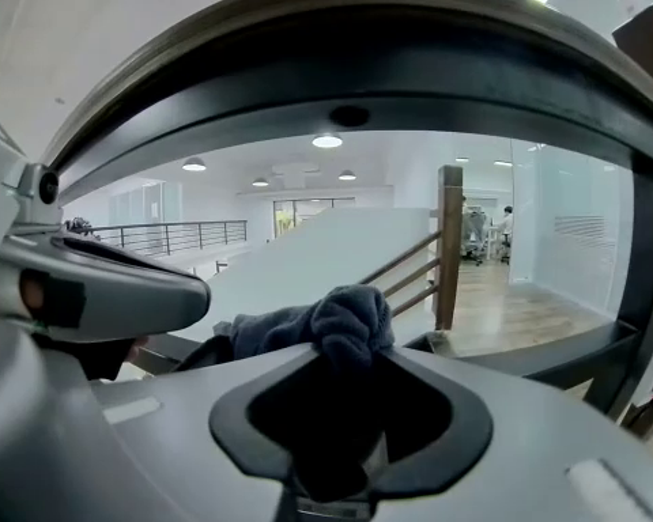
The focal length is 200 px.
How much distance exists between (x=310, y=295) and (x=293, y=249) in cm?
40.0

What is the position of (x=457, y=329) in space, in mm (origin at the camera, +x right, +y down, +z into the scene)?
(1005, 560, 1376)

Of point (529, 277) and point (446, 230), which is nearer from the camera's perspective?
point (446, 230)

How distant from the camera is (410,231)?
4.617 ft

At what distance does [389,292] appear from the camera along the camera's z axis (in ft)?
4.915

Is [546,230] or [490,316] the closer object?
[490,316]

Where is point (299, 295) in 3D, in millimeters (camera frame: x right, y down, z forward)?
(-221, 287, 1704)

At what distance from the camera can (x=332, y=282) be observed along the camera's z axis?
161.2 centimetres

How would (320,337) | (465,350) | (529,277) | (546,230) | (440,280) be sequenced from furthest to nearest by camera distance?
1. (529,277)
2. (546,230)
3. (440,280)
4. (465,350)
5. (320,337)

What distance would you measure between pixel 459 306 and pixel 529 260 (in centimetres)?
154.0

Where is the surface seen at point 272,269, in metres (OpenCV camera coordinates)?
(-0.453, 0.076, 1.734)

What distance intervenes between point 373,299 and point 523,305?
97.03 inches

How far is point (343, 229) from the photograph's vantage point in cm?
152.7

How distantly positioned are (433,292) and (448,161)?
5.623 feet

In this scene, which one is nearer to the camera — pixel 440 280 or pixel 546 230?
pixel 440 280

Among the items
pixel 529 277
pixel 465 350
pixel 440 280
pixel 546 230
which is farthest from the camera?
pixel 529 277

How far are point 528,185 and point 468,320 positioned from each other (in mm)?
2132

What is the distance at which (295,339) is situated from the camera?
113 mm

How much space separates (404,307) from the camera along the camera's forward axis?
1.495m

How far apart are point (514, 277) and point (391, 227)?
7.343ft

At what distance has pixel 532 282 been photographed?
2.033m

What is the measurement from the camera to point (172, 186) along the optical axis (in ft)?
17.349

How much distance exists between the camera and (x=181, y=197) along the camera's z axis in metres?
5.378
